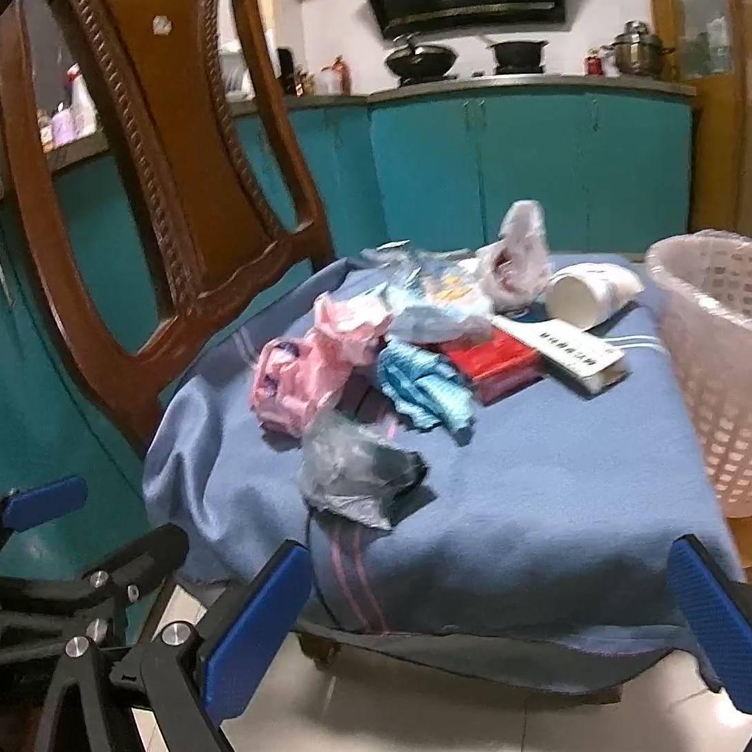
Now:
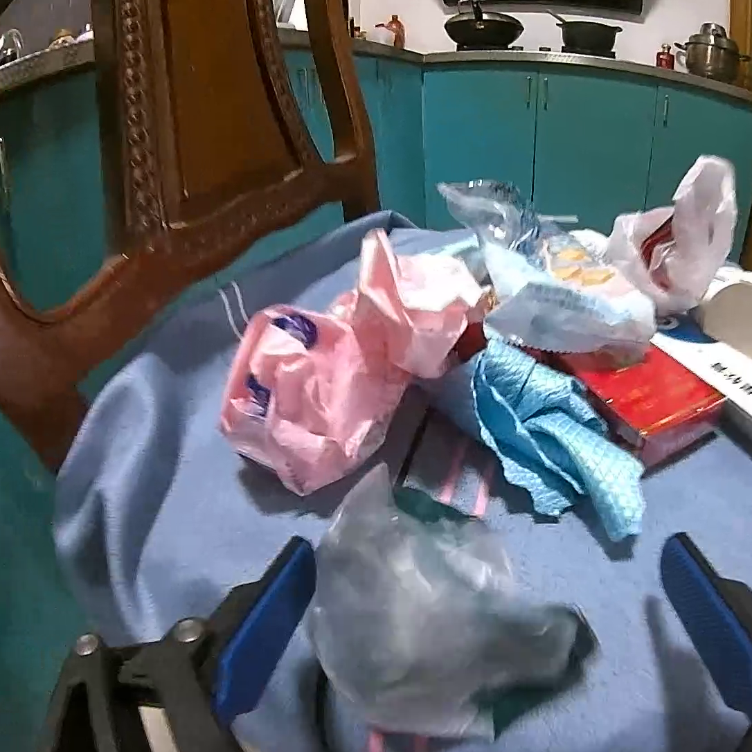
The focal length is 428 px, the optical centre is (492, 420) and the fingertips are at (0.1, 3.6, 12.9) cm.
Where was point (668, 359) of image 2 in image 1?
[507, 335]
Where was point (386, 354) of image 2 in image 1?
[334, 356]
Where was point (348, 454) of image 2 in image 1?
[319, 407]
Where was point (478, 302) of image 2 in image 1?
[382, 321]
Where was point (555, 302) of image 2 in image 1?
[423, 315]
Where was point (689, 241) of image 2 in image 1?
[519, 258]
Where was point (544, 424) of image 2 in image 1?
[421, 382]
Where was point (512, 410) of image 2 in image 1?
[405, 377]
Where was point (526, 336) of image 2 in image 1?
[412, 336]
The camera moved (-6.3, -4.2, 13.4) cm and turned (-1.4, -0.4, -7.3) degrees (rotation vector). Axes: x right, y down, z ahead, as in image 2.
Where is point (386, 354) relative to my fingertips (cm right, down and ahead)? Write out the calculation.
Same point in image 1: (334, 356)
Lens distortion: too large to triangulate
Depth ≈ 14.4 cm
Right of the camera ≈ -3.7 cm
Down from the camera ≈ -2.3 cm
Offset = (right, down, depth) - fingertips = (-3.7, -2.3, 14.4) - (0.1, 3.6, 12.9) = (-3.8, -5.9, 1.5) cm
Between the fingers? no
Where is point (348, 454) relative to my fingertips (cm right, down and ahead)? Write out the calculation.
Same point in image 1: (319, 407)
Lens distortion: small
Without the rotation = (319, 407) rotated by (1.4, 0.4, 7.3) degrees = (326, 375)
Shift in y = 375 - 454 = -79 px
Pixels from centre = 375 - 420 = -45 px
Depth = (focal length × move down - pixels from centre × move ahead) / shift = (428 × (-4.2) - (-45) × 13.4) / (-79) = (-1797.6 - (-603)) / (-79) = -1194.6 / (-79) = 15.1 cm
Right of the camera ≈ -5.3 cm
Down from the camera ≈ 1.3 cm
Offset = (right, down, depth) - fingertips = (-5.3, 1.3, 15.1) - (0.1, 3.6, 12.9) = (-5.4, -2.3, 2.2) cm
Between the fingers? no
